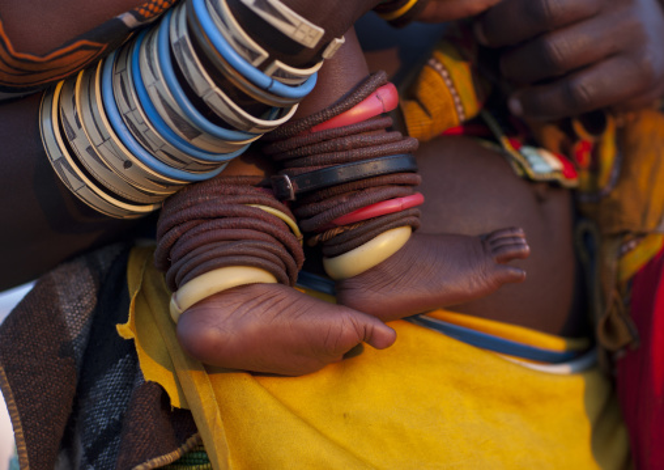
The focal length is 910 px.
Along the viewing direction, how far away is the blue plastic bangle seen at x=162, y=123? Reply in plain English.
Answer: The camera is separated from the blue plastic bangle seen at x=162, y=123 by 418 mm.
